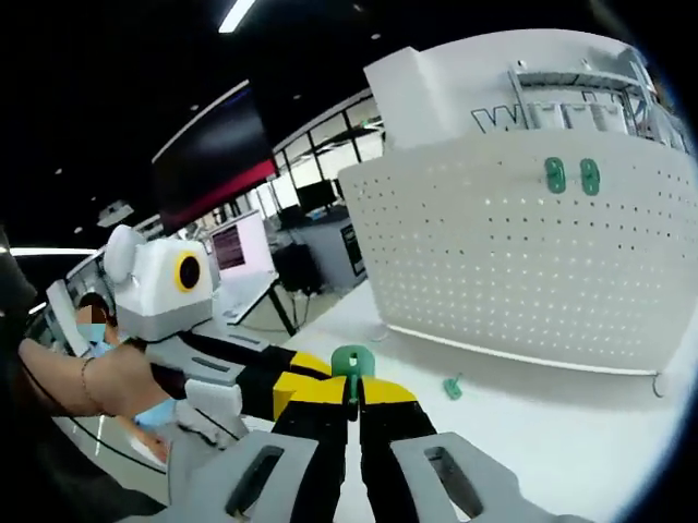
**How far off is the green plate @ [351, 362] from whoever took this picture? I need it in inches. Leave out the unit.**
4.9

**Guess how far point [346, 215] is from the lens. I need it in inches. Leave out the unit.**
102.2

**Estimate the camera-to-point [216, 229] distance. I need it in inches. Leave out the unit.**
32.8

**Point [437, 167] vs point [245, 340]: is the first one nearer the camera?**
No.

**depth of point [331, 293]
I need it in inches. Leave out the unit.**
105.8

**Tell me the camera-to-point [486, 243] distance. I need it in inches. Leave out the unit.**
11.6

